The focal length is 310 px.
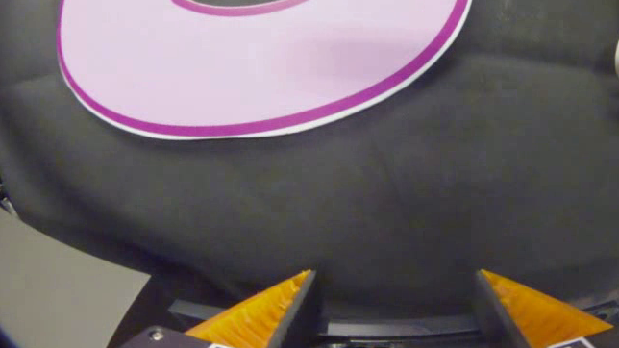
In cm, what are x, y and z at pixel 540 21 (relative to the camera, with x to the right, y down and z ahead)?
(11.3, -9.2, 11.2)

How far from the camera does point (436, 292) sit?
208 mm

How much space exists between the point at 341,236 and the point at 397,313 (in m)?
0.104

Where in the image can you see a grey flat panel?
(38, 287)

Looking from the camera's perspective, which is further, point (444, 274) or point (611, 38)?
point (444, 274)

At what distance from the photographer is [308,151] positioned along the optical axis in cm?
16.1

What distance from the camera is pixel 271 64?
0.140 meters

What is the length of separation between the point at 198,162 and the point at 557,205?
0.229 m

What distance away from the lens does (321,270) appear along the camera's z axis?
20.3 centimetres

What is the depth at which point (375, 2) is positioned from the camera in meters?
0.121

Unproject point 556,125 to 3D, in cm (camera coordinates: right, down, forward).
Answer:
(13.8, -3.1, 13.7)

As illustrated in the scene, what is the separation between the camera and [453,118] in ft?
0.473

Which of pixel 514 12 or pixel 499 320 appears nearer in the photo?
pixel 499 320

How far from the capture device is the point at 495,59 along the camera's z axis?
126 mm

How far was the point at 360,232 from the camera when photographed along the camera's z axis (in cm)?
18.3

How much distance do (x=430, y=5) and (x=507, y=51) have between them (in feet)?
0.160

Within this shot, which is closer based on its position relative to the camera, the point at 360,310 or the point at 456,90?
the point at 456,90

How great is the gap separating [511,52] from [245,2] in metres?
0.136
